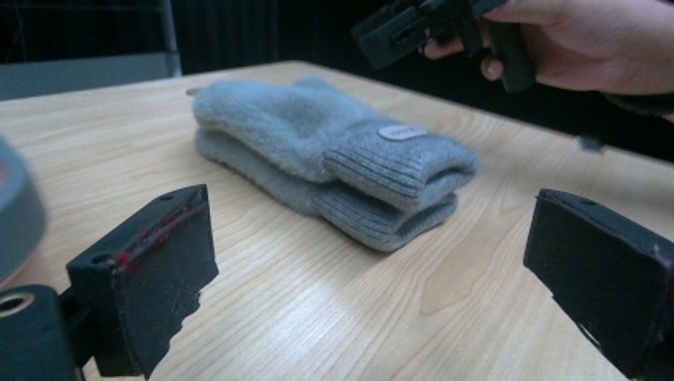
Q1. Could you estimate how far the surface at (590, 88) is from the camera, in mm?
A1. 265 millimetres

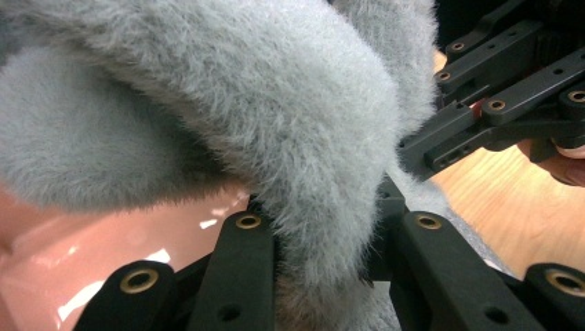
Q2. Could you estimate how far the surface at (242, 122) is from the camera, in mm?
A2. 70 millimetres

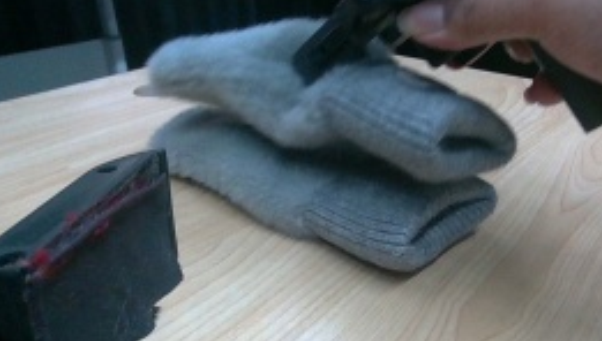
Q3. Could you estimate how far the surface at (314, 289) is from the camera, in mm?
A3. 226 millimetres

